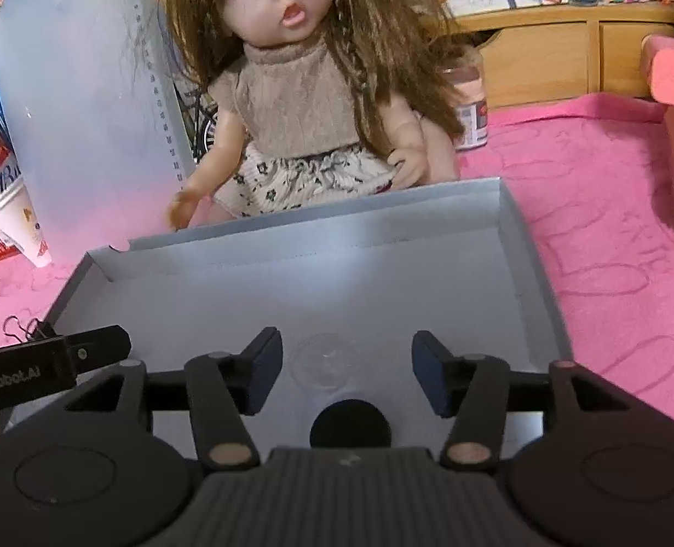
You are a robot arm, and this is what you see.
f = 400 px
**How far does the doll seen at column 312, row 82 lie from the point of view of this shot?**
24.0 cm

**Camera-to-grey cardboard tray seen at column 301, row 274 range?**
23.7 cm

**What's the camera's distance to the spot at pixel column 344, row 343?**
19.9 cm

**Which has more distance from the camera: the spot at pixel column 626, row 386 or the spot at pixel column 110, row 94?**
The spot at pixel column 110, row 94

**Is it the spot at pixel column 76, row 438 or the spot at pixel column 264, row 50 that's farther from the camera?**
The spot at pixel column 264, row 50

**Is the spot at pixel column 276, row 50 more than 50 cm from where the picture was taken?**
No

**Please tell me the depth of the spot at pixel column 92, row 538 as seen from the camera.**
3.7 cm

